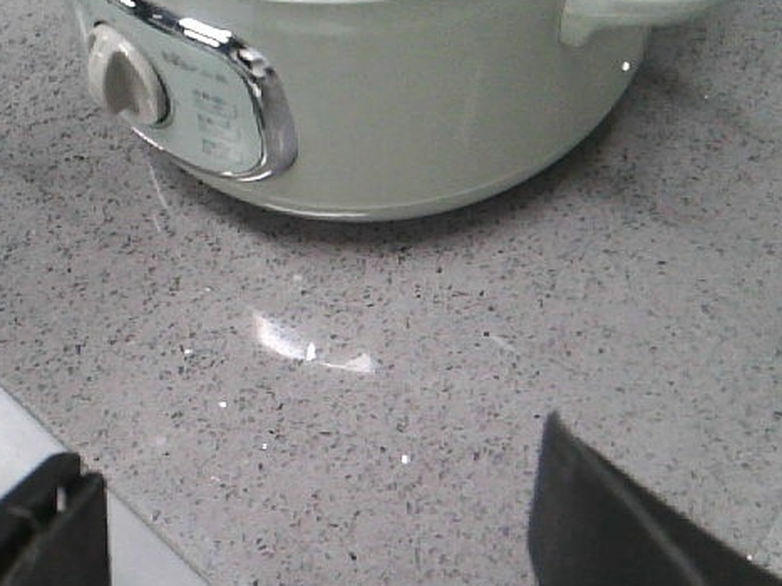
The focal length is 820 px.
Operator: Assuming x increases rightward, does the metal knob have a smaller x-coordinate than the image's centre pixel?
Robot: yes
Operator: From the camera's view, which side of the metal knob faces away from the pot handle, right or left, so a sideways reach there won't hit the pot handle?
Robot: left
Operator: Would swinging the camera right bring the pot handle closer to the middle of the image?
Robot: yes
